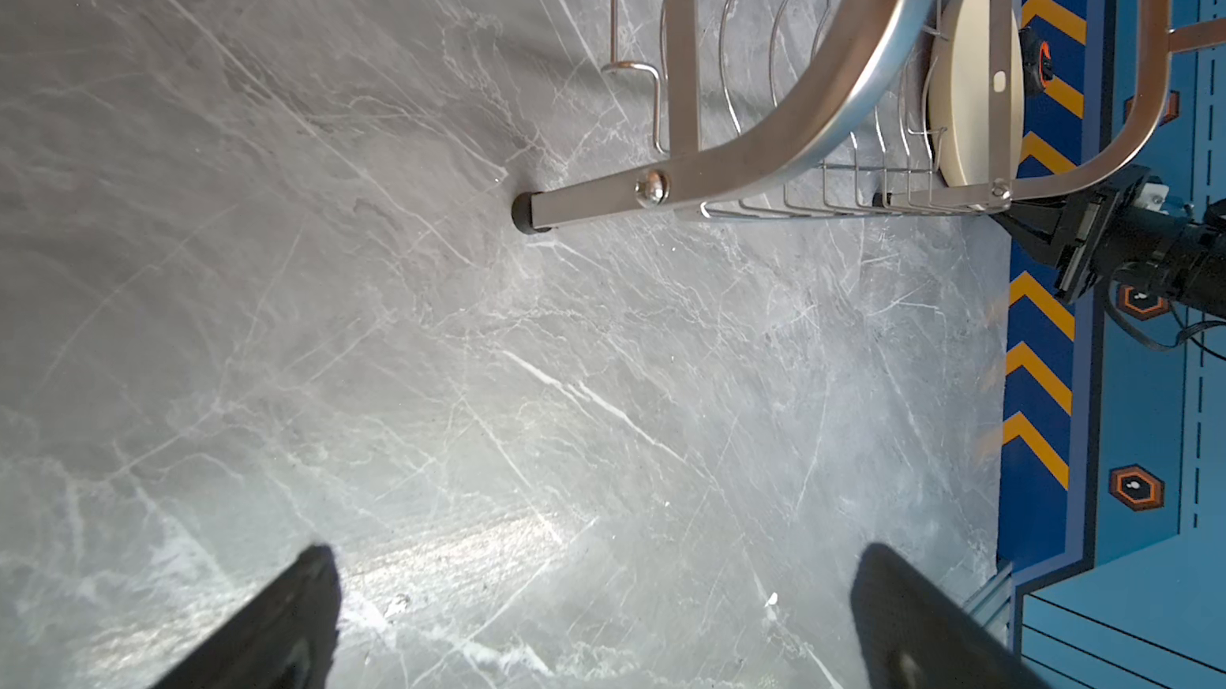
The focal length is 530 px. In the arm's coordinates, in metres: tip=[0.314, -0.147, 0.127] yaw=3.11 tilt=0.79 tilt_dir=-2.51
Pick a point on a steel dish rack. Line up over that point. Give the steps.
Steel dish rack: at (830, 80)
Spot straight below the gripper: (387, 428)
Offset right in the image ≈ 0.043 m
Offset up in the image ≈ 0.086 m
Image right, in the arm's axes = (cos(yaw), sin(yaw)) = (cos(3.11), sin(3.11)) = (-1.000, 0.032)
Image up, in the arm's axes = (-sin(yaw), cos(yaw)) = (-0.032, -1.000)
Move = offset right * image right + offset up * image up = 0.043 * (-1.000, 0.032) + 0.086 * (-0.032, -1.000) = (-0.046, -0.085) m
Goal = tip + move = (0.314, -0.147) + (-0.046, -0.085) = (0.268, -0.232) m
Distance to move = sqrt((-0.046)^2 + (-0.085)^2) = 0.097 m
Lined up before moving (within 0.02 m)? 0.097 >= 0.02, so no
